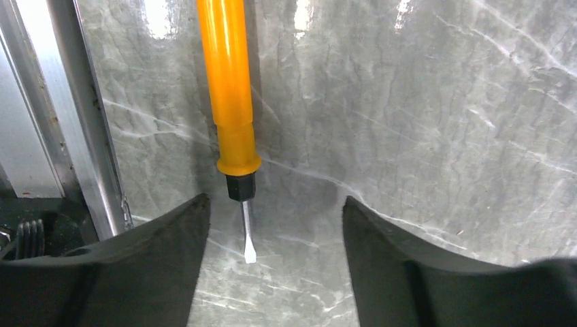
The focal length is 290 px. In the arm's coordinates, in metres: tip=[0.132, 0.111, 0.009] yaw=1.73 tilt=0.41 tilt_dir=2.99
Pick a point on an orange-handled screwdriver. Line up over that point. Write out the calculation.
Orange-handled screwdriver: at (232, 102)
Spot straight below the gripper: (274, 194)
Offset right in the picture ≈ -0.017 m
Offset up in the picture ≈ 0.053 m
Picture right, in the arm's axes = (cos(yaw), sin(yaw)) = (cos(1.73), sin(1.73)) = (-0.159, 0.987)
Picture up, in the arm's axes = (-sin(yaw), cos(yaw)) = (-0.987, -0.159)
Move = offset right × picture right + offset up × picture up = -0.017 × (-0.159, 0.987) + 0.053 × (-0.987, -0.159) = (-0.050, -0.025) m
Goal = tip + move = (0.132, 0.111) + (-0.050, -0.025) = (0.082, 0.086) m
Distance to move = √((-0.050)² + (-0.025)²) = 0.056 m
Lined up already (within 0.02 m)? 0.056 ≥ 0.02, so no
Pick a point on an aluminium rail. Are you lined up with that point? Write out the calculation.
Aluminium rail: at (75, 136)
Spot straight below the gripper: (274, 194)
Offset right in the picture ≈ -0.086 m
Offset up in the picture ≈ 0.037 m
Picture right, in the arm's axes = (cos(yaw), sin(yaw)) = (cos(1.73), sin(1.73)) = (-0.159, 0.987)
Picture up, in the arm's axes = (-sin(yaw), cos(yaw)) = (-0.987, -0.159)
Move = offset right × picture right + offset up × picture up = -0.086 × (-0.159, 0.987) + 0.037 × (-0.987, -0.159) = (-0.023, -0.091) m
Goal = tip + move = (0.132, 0.111) + (-0.023, -0.091) = (0.109, 0.020) m
Distance to move = √((-0.023)² + (-0.091)²) = 0.094 m
Lined up (within 0.02 m)? 0.094 ≥ 0.02, so no
